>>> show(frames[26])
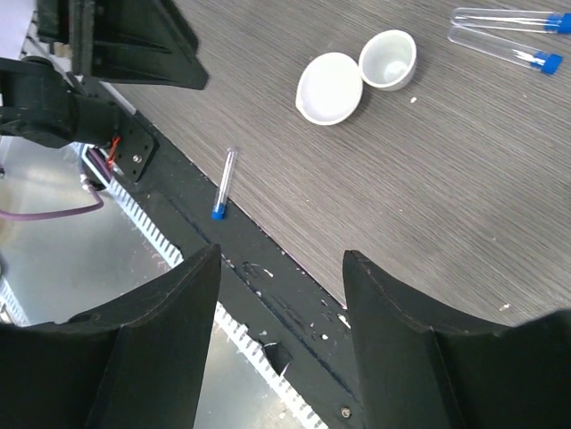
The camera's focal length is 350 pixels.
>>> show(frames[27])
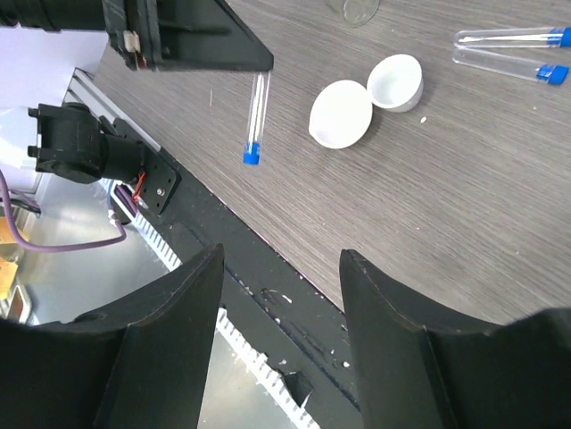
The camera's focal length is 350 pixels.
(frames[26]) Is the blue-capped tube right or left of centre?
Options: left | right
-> right
